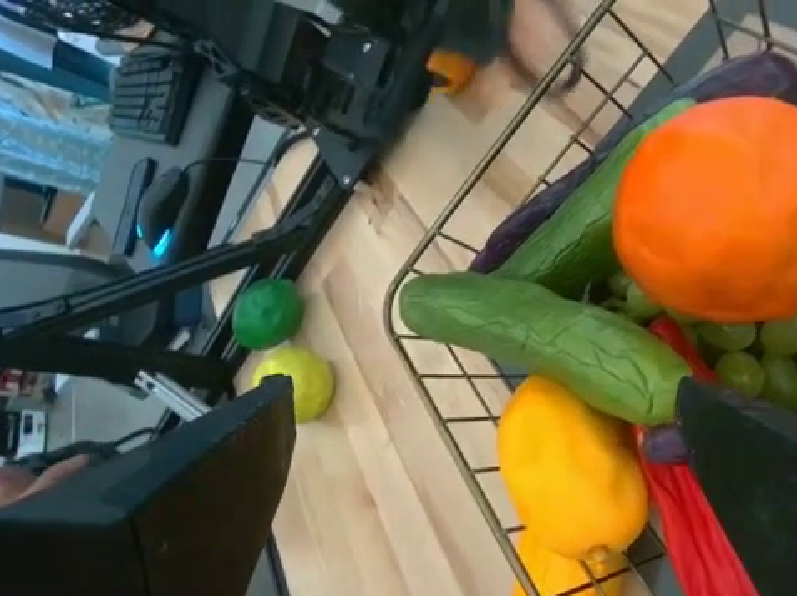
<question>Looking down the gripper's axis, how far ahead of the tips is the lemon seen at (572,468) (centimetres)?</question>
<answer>6.8 centimetres</answer>
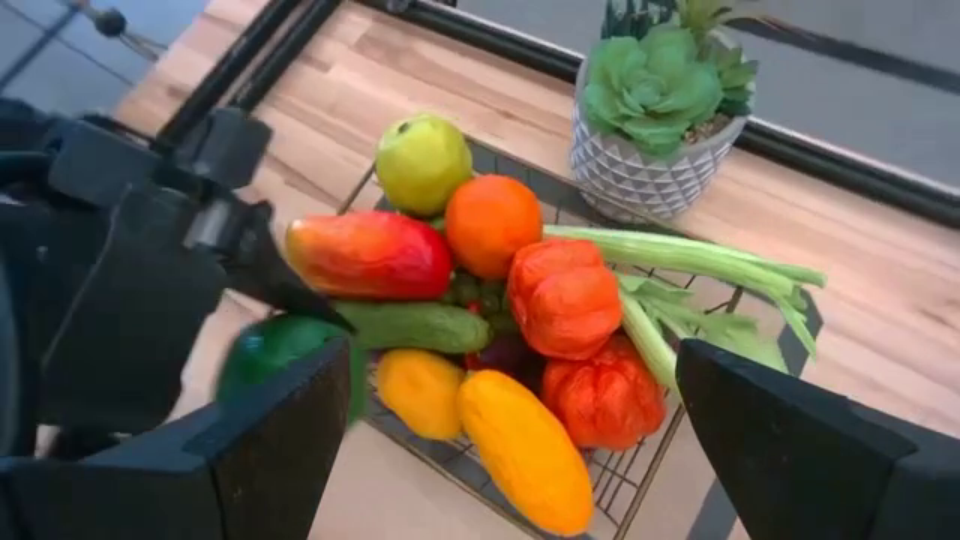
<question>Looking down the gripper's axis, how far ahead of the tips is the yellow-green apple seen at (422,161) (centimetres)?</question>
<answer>25.2 centimetres</answer>
